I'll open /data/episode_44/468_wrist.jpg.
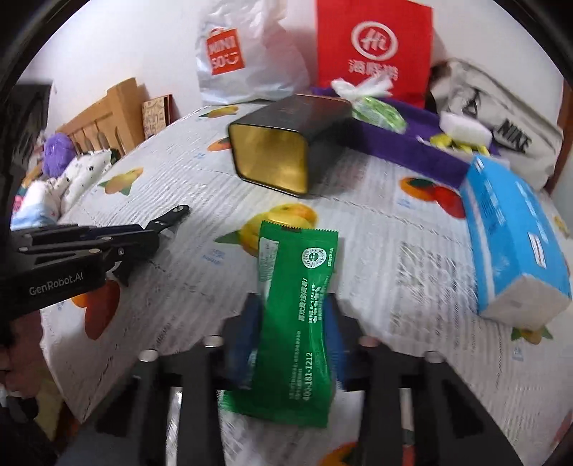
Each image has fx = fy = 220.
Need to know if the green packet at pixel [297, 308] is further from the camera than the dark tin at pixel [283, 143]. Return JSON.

{"estimate": false}

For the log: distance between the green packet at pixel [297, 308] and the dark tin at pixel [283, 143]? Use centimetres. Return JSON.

{"estimate_cm": 11.8}

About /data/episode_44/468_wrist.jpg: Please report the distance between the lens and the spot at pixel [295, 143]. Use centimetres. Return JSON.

{"estimate_cm": 15.1}

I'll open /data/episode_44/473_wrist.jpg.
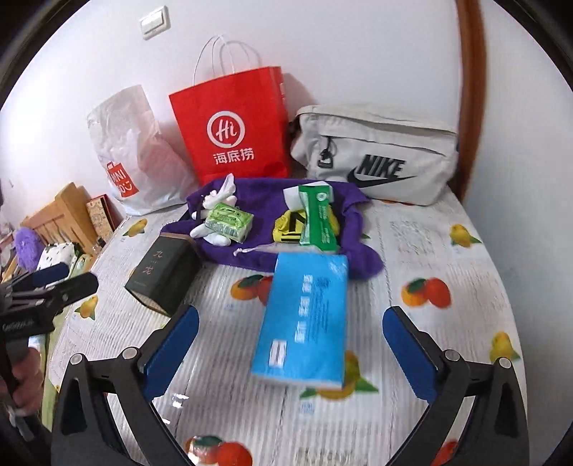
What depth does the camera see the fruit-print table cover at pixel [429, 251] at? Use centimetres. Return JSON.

{"estimate_cm": 32.1}

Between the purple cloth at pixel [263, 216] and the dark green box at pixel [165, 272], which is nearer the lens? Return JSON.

{"estimate": "dark green box"}

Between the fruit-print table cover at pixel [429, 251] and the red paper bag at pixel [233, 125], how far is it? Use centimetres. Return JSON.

{"estimate_cm": 44.4}

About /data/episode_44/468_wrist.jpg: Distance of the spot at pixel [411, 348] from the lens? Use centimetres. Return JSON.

{"estimate_cm": 10.4}

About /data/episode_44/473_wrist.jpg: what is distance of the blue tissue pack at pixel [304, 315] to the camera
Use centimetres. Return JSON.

{"estimate_cm": 21.4}

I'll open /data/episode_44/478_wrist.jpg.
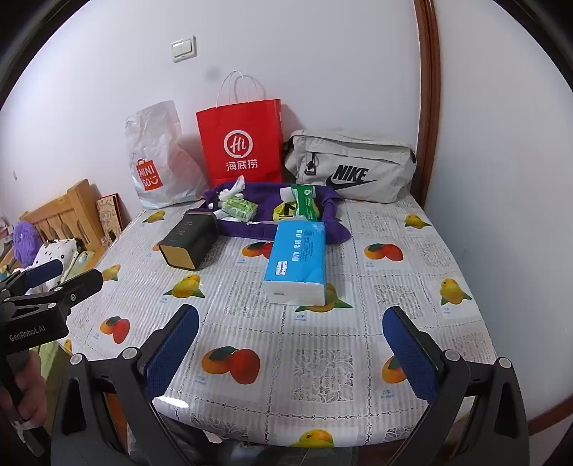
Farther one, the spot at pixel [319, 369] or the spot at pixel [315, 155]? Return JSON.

{"estimate": "spot at pixel [315, 155]"}

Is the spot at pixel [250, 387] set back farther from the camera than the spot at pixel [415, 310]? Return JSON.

{"estimate": false}

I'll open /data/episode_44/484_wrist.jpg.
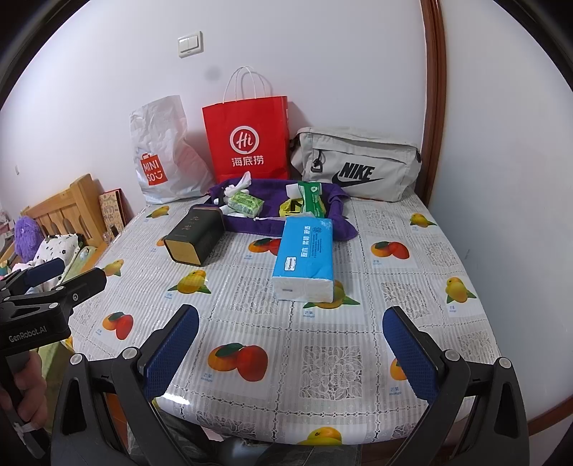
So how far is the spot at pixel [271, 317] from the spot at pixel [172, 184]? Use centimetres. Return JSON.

{"estimate_cm": 49.6}

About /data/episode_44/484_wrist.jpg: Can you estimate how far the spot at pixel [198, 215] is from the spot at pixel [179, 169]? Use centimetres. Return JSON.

{"estimate_cm": 22.3}

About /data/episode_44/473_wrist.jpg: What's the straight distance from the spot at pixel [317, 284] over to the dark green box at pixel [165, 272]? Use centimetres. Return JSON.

{"estimate_cm": 21.2}

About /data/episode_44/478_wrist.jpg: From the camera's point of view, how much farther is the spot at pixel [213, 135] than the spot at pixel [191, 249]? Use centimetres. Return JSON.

{"estimate_cm": 16.7}

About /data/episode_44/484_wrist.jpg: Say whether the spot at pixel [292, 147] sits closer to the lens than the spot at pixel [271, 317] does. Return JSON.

{"estimate": false}

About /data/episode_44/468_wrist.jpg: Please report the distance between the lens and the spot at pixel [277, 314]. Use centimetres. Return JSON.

{"estimate_cm": 11.5}

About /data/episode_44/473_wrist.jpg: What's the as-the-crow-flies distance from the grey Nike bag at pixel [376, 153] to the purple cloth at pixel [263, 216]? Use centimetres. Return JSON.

{"estimate_cm": 25.0}

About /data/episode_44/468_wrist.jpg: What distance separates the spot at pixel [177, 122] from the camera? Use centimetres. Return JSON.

{"estimate_cm": 36.3}

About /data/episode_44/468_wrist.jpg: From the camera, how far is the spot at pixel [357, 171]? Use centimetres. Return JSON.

{"estimate_cm": 21.6}

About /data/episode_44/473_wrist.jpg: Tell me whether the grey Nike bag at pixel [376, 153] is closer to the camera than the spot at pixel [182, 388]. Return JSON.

{"estimate": false}

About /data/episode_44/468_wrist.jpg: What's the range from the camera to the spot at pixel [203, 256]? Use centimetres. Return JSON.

{"estimate_cm": 15.0}

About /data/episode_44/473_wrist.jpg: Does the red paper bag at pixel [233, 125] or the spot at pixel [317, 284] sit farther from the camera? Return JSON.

{"estimate": "red paper bag at pixel [233, 125]"}

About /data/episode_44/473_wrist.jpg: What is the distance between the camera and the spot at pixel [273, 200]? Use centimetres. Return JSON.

{"estimate_cm": 45.8}

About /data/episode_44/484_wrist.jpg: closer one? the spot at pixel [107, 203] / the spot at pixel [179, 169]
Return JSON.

{"estimate": "spot at pixel [179, 169]"}

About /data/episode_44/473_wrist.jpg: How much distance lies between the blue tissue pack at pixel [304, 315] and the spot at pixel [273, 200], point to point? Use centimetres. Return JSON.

{"estimate_cm": 29.8}

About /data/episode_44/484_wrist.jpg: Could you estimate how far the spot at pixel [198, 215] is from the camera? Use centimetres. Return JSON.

{"estimate_cm": 43.5}

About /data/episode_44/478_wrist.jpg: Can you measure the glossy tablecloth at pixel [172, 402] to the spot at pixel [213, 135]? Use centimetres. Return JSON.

{"estimate_cm": 62.9}

